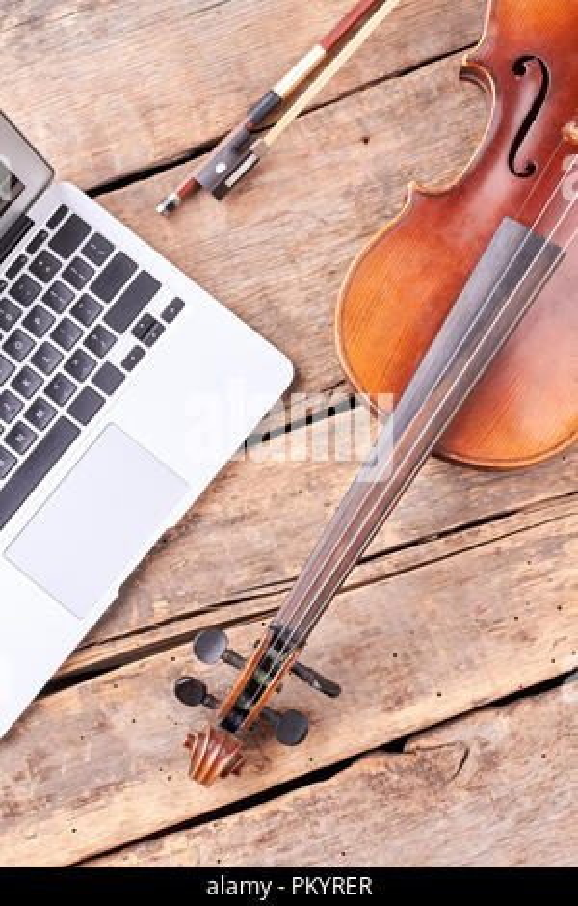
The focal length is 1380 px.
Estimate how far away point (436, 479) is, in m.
0.878
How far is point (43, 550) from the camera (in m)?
0.840
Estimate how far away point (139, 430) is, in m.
0.847
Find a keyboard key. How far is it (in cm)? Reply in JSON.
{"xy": [131, 301], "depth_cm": 84.0}
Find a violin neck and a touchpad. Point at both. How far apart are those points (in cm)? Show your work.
Violin neck: pixel (422, 415), depth ≈ 77.9 cm
Touchpad: pixel (97, 521), depth ≈ 84.5 cm
Gap across the image ≈ 20.4 cm
Depth gap = 84.5 − 77.9 = 6.6 cm
Total distance = √(gap across the image² + depth gap²) = √(20.4² + 6.6²) = 21.4 cm
